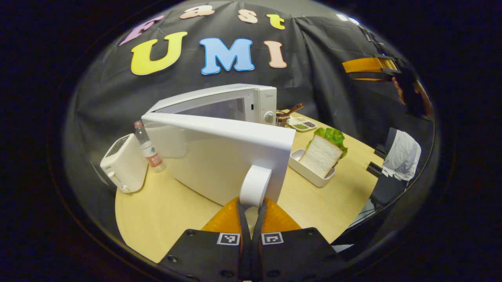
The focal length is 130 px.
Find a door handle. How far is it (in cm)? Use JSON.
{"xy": [255, 186], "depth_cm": 11.3}
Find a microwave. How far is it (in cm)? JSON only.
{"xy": [235, 103], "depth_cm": 46.7}
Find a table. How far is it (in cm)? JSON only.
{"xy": [164, 211], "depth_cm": 26.1}
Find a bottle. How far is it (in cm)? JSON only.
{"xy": [149, 147], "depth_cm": 35.4}
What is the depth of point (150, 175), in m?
0.39
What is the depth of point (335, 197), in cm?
28.5
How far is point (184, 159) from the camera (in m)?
0.20
